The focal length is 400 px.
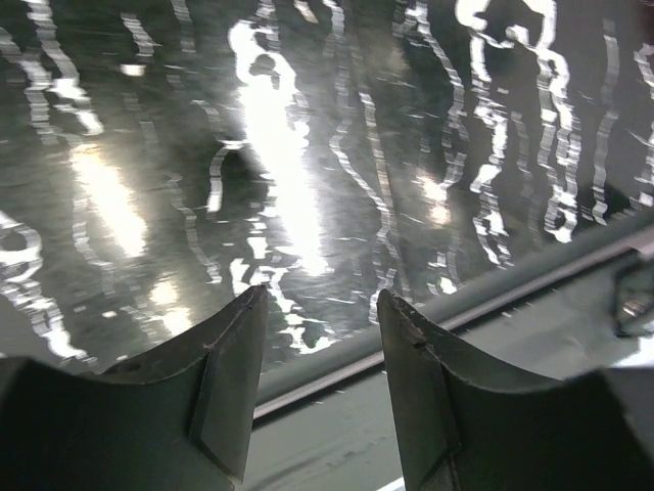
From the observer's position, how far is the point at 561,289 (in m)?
0.33

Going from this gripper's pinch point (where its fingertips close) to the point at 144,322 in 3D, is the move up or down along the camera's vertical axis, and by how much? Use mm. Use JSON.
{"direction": "down", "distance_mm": 24}

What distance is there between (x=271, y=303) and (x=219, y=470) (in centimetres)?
16.7

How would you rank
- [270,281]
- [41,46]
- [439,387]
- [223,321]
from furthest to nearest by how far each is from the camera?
[270,281] → [41,46] → [223,321] → [439,387]

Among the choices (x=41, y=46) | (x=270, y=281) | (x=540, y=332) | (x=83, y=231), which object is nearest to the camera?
(x=41, y=46)

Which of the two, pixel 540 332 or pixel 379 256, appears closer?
pixel 379 256

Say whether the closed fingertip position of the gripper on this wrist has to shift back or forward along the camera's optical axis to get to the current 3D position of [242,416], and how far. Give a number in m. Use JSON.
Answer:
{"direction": "back", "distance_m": 0.037}

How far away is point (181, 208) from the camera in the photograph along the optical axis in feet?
0.72

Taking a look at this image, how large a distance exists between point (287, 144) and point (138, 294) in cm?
12.1

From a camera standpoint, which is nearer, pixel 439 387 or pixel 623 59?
pixel 439 387

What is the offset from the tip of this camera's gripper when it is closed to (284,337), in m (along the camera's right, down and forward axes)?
(-0.028, 0.039, 0.117)

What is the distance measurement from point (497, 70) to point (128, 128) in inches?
8.57

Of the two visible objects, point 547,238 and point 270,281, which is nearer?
point 270,281

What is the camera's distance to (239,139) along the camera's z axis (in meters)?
0.22

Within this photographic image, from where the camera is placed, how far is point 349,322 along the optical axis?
0.28 meters

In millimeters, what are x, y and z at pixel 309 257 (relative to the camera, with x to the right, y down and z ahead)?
(-12, 5, 252)

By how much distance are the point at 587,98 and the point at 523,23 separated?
0.252 ft

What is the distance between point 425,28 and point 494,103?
0.07m

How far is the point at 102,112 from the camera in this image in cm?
19.2

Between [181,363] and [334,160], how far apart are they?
0.18 m

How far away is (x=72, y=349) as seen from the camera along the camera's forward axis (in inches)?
8.94

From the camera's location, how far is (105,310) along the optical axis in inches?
8.86

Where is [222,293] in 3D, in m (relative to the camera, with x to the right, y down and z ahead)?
(-0.065, 0.027, 0.243)

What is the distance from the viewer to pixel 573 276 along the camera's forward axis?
33.4cm

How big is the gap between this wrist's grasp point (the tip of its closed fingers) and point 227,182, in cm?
10.7

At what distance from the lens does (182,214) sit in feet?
0.72

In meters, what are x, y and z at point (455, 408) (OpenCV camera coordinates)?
(0.021, 0.026, 0.065)
